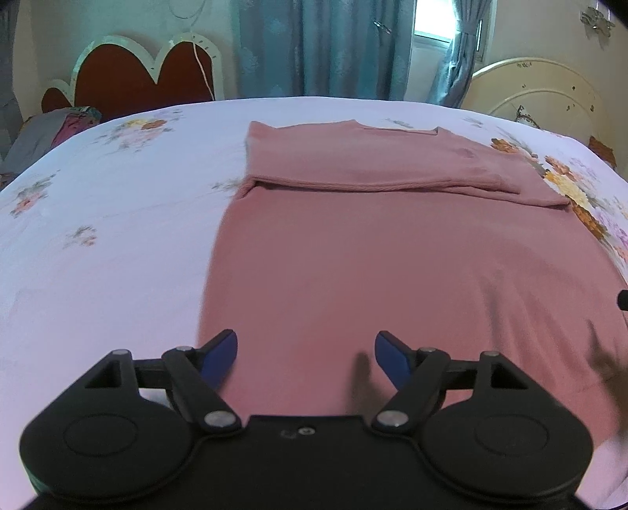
**What's nearer the camera in this picture, the spot at (209, 195) or the spot at (158, 341)?**
The spot at (158, 341)

**What's nearer the camera in this picture, the spot at (476, 314) or the spot at (129, 86)?**
The spot at (476, 314)

**What's nearer the camera in this picture, the spot at (402, 86) or the spot at (307, 399)?**
The spot at (307, 399)

**Along the viewing direction, how far away is the spot at (366, 398)?**
0.155 m

